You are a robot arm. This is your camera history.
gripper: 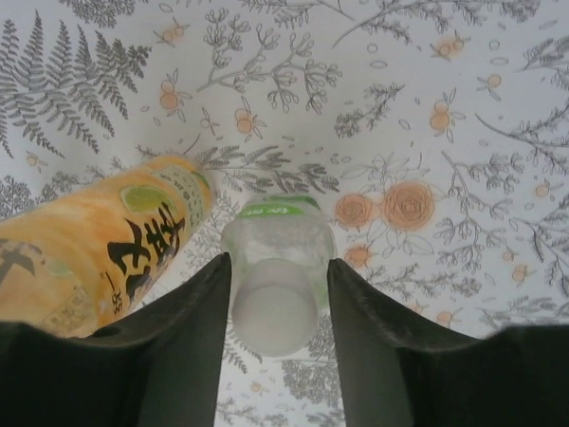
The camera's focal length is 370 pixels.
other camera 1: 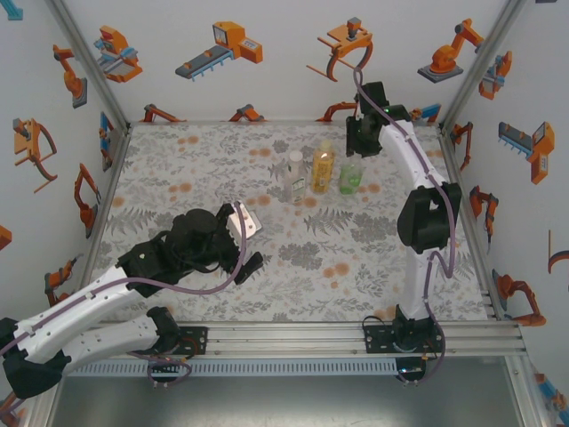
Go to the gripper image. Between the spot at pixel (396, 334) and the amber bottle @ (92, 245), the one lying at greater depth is the amber bottle @ (92, 245).
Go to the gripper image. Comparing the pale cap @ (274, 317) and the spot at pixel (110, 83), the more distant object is the spot at pixel (110, 83).
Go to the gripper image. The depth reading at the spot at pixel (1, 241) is 0.123 m.
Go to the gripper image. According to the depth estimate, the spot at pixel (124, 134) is 0.283 m from the camera.
